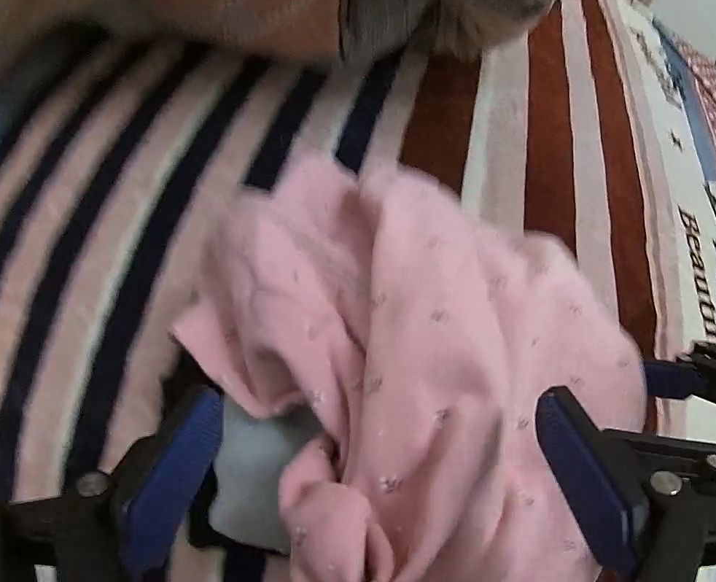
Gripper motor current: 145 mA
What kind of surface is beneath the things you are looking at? A striped fabric cover.
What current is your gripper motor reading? 145 mA.
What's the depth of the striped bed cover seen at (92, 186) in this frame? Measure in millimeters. The camera is 360mm from the striped bed cover seen at (92, 186).
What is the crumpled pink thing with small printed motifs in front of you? It is a piece of soft pink fabric, possibly a garment.
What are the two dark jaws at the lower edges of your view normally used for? Gripping and picking up objects.
